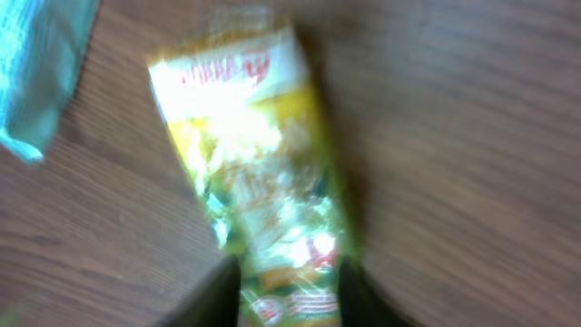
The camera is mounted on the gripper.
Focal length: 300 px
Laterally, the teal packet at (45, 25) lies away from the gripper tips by 4 in to the left.
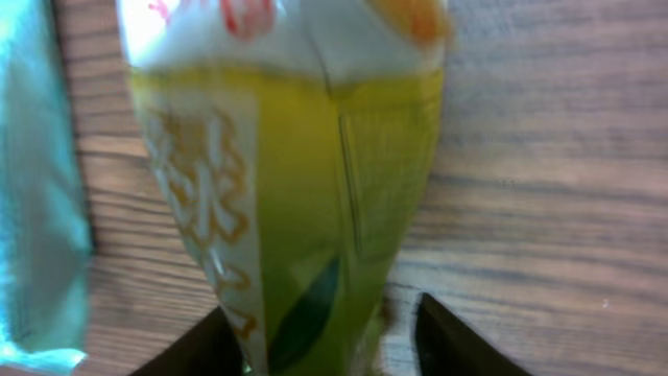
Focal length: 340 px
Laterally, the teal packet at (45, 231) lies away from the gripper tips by 4 in to the left.
